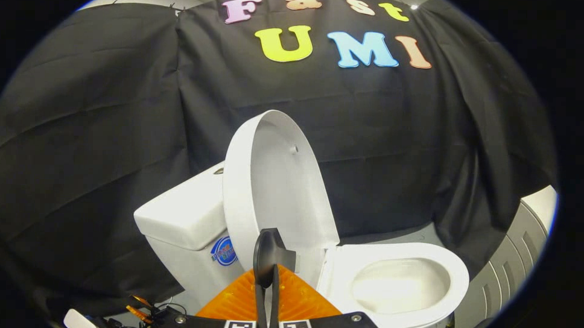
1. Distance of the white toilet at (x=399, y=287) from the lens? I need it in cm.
Roughly 29.4 cm.
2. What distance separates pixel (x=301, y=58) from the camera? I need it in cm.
Roughly 88.7 cm.
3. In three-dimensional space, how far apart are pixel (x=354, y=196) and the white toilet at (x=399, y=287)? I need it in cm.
Roughly 77.4 cm.
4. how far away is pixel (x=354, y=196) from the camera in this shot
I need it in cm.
Roughly 105.4 cm.
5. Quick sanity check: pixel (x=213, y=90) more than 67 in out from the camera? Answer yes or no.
No.
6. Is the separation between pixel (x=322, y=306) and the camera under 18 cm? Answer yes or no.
Yes.
